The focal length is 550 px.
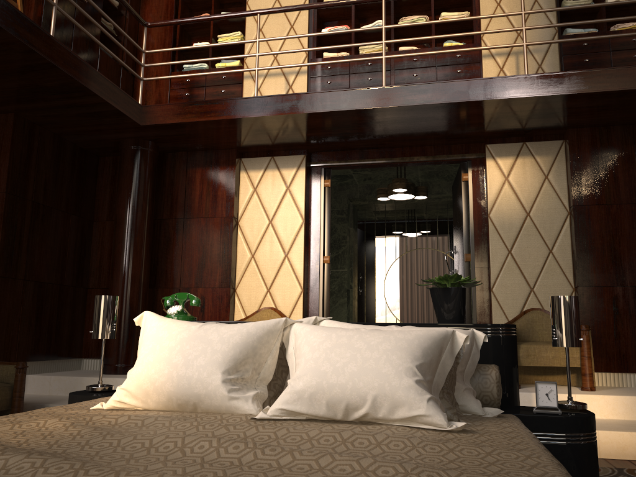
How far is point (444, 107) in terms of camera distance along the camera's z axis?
3.90m

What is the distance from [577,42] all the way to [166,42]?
370 centimetres

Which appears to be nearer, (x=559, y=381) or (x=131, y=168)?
(x=559, y=381)

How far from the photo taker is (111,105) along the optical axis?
12.9ft

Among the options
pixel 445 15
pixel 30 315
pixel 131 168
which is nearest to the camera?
pixel 30 315

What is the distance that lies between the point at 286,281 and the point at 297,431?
3386 mm

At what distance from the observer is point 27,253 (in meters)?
4.18

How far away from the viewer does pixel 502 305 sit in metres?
4.21

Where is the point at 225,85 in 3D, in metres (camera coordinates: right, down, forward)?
(-0.86, -1.42, 5.12)

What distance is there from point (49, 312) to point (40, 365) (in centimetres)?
42

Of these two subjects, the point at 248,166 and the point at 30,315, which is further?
the point at 248,166

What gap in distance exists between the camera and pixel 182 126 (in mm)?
4321

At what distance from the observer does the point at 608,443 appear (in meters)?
2.85

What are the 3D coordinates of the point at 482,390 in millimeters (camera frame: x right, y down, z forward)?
(560, 518, 1870)

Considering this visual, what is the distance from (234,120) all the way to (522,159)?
7.49 ft

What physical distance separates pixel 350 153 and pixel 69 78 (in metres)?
2.30

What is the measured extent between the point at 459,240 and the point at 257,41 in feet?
7.75

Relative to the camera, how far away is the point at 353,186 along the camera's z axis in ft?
20.7

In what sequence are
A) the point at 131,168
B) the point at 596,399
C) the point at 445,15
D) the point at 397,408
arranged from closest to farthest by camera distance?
the point at 397,408 < the point at 596,399 < the point at 131,168 < the point at 445,15

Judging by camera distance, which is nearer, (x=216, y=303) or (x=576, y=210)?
(x=576, y=210)

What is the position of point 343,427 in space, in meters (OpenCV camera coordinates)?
(0.06, 0.47, 1.36)

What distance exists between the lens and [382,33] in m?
4.05

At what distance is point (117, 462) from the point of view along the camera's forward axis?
1.00 metres
